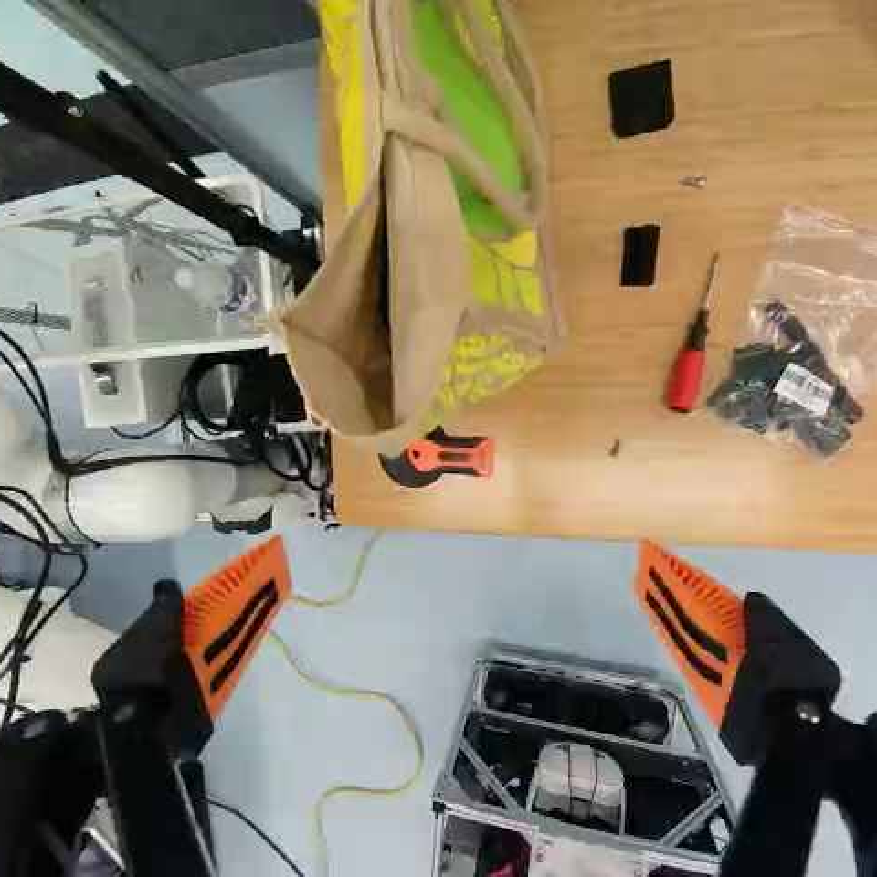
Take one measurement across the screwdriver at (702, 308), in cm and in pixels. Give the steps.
Real span: about 16.7 cm
Endpoints: (677, 409), (716, 253)
Span in the image = sqrt((716 - 677)^2 + (409 - 253)^2) = 161 px
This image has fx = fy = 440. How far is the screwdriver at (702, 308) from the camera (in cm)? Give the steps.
Depth = focal length * real span / span in the image = 440 * 16.7 / 161 = 45.6 cm
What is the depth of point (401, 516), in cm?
55.5
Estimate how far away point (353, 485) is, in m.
0.564
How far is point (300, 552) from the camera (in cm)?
133.1
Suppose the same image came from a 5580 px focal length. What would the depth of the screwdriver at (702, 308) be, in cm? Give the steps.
Depth = focal length * real span / span in the image = 5580 * 16.7 / 161 = 578.8 cm
